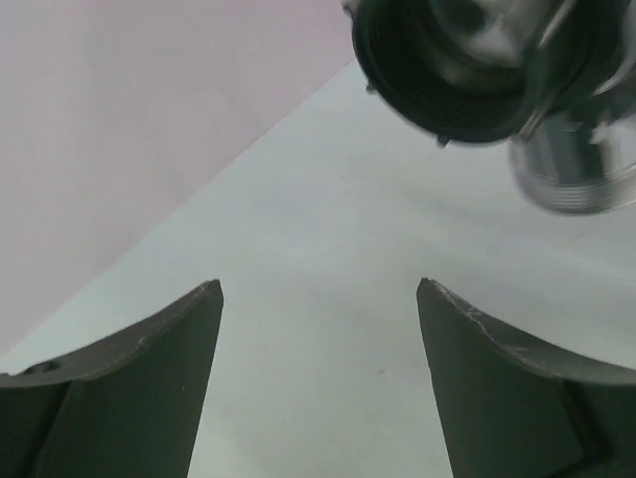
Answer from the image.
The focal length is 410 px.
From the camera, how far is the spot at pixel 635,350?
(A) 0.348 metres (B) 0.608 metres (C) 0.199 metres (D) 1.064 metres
A

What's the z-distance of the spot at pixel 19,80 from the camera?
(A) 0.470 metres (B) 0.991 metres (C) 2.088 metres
A

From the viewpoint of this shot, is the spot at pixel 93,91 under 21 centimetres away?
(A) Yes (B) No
B

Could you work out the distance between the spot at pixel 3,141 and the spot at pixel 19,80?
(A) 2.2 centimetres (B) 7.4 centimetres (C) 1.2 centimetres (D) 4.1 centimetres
B

